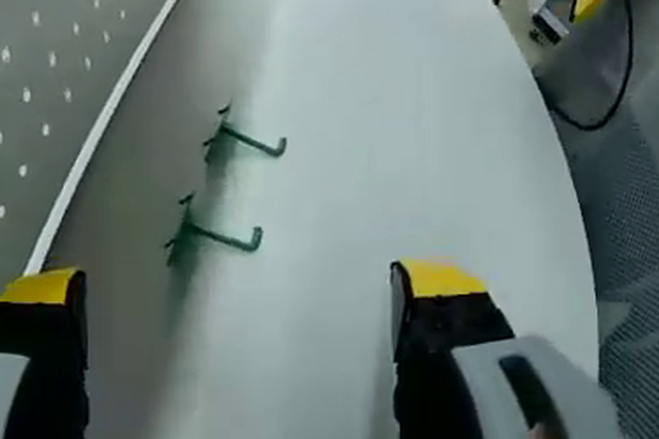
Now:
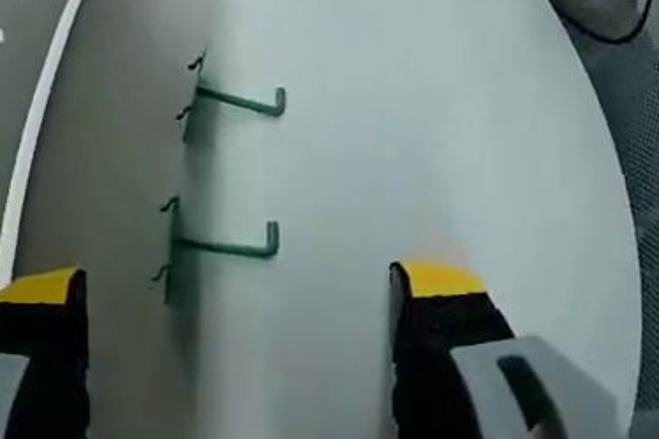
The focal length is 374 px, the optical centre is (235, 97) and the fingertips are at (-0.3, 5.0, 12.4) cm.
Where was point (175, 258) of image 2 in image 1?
[182, 236]
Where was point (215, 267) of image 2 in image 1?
[209, 251]
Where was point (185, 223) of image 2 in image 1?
[195, 215]
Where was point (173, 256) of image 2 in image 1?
[181, 235]
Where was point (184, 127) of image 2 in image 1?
[207, 152]
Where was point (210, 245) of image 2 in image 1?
[210, 233]
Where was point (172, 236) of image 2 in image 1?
[184, 222]
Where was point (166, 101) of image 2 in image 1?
[197, 132]
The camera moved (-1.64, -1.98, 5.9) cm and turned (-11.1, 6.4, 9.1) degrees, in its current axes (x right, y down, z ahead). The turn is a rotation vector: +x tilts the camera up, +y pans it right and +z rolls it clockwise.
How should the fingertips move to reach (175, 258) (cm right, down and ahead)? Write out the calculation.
Same point in image 1: (182, 236)
Lens distortion: large, but it mostly cancels out here
Without the rotation = (182, 236) rotated by (11.1, -6.4, -9.1) degrees = (159, 170)
Shift in y = 170 - 258 = -88 px
Pixels from centre = 170 - 97 = 73 px
Depth = (focal length · move down - pixels from centre · move ahead) / shift = (374 · (-1.98) - 73 · 5.9) / (-88) = (-740.52 - 430.7) / (-88) = -1171.22 / (-88) = 13.3 cm
Right of the camera ≈ -2.3 cm
Down from the camera ≈ 6.2 cm
Offset = (right, down, depth) - fingertips = (-2.3, 6.2, 13.3) - (-0.3, 5.0, 12.4) = (-2.0, 1.2, 0.9) cm
Would closing now pinch that exact spot? maybe
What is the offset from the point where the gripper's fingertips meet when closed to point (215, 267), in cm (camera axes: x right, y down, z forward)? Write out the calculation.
Same point in image 1: (209, 251)
Lens distortion: small
Without the rotation = (209, 251) rotated by (11.1, -6.4, -9.1) degrees = (187, 178)
Shift in y = 178 - 267 = -89 px
Pixels from centre = 178 - 97 = 81 px
Depth = (focal length · move down - pixels from centre · move ahead) / shift = (374 · (-1.98) - 81 · 5.9) / (-89) = (-740.52 - 477.9) / (-89) = -1218.42 / (-89) = 13.7 cm
Right of the camera ≈ -0.8 cm
Down from the camera ≈ 6.7 cm
Offset = (right, down, depth) - fingertips = (-0.8, 6.7, 13.7) - (-0.3, 5.0, 12.4) = (-0.5, 1.7, 1.3) cm
Would closing now pinch that exact spot? maybe
